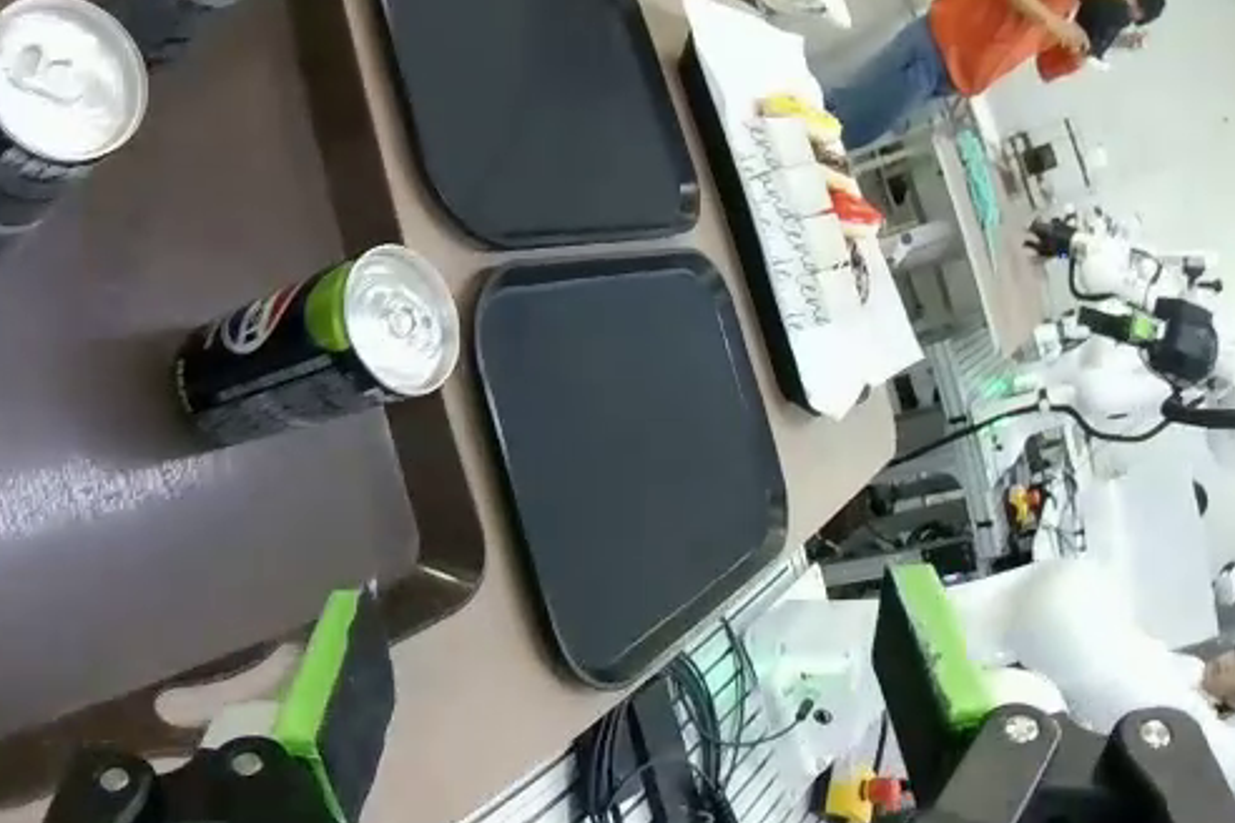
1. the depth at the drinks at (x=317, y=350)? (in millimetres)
about 287mm
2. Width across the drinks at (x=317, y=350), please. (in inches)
about 1.9in
